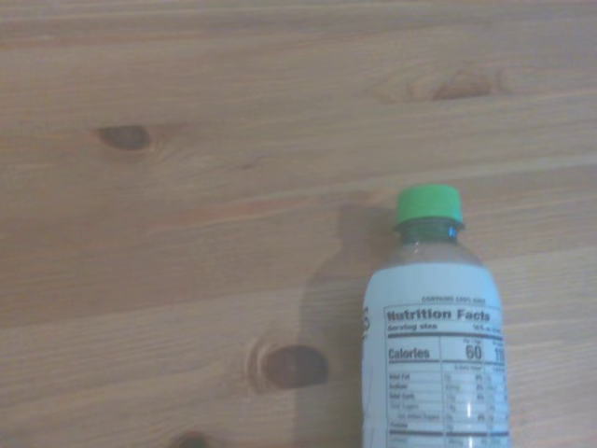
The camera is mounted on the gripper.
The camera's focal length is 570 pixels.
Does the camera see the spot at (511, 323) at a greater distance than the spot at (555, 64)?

No.

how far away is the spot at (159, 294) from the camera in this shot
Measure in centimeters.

27.7 cm.

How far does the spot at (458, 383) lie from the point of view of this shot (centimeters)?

21.5 cm.

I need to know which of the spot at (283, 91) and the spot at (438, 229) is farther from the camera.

The spot at (283, 91).

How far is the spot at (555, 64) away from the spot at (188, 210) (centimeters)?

23.5 cm.

